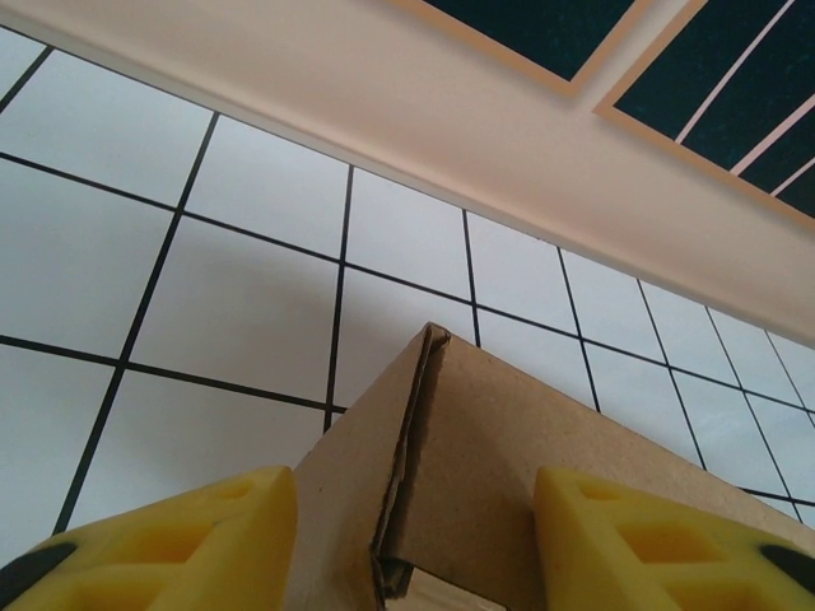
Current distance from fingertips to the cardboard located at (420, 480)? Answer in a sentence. Distance from the claw tips to the cardboard located at (420, 480) is estimated at 0.1 in.
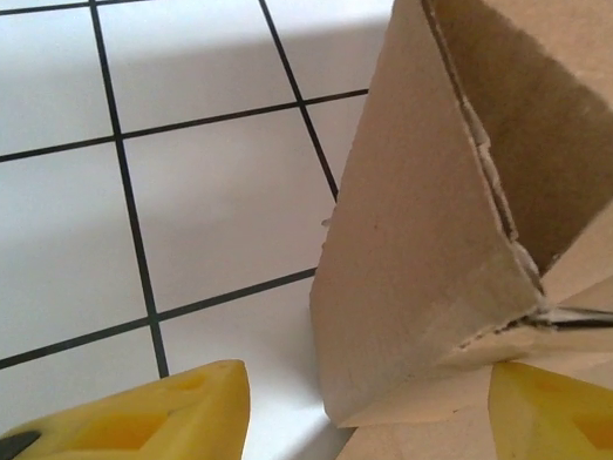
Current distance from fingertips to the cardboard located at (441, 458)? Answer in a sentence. Distance from the claw tips to the cardboard located at (441, 458) is estimated at 5.0 in.
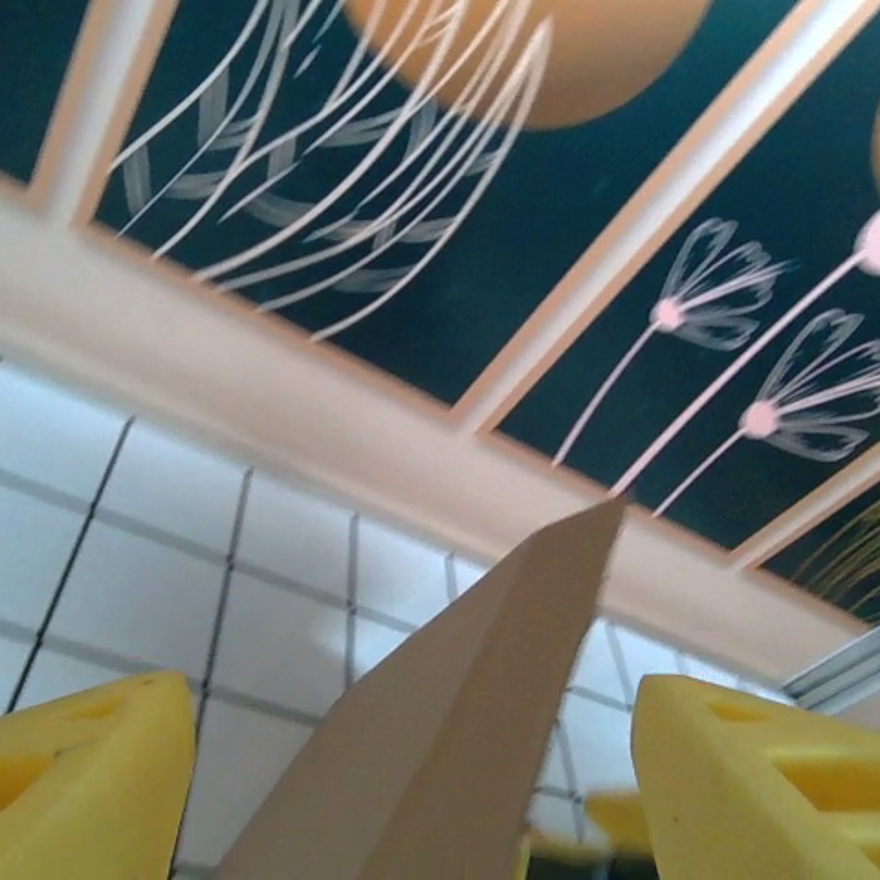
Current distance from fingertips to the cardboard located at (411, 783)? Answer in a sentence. Distance from the claw tips to the cardboard is estimated at 5.7 in.
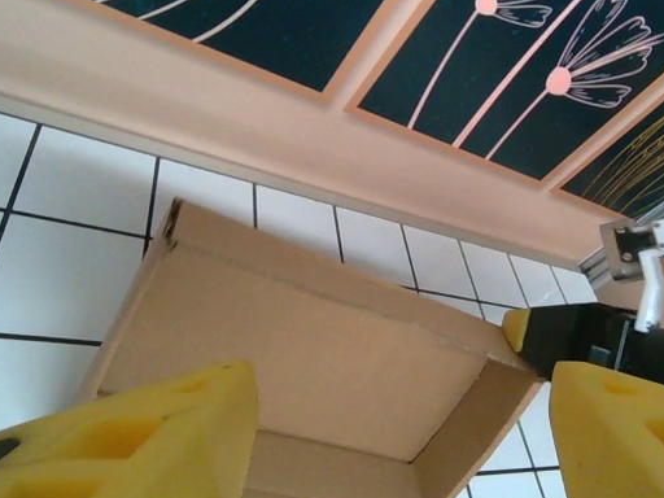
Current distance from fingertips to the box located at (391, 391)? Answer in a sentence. Distance from the claw tips to the box is estimated at 12.3 in.
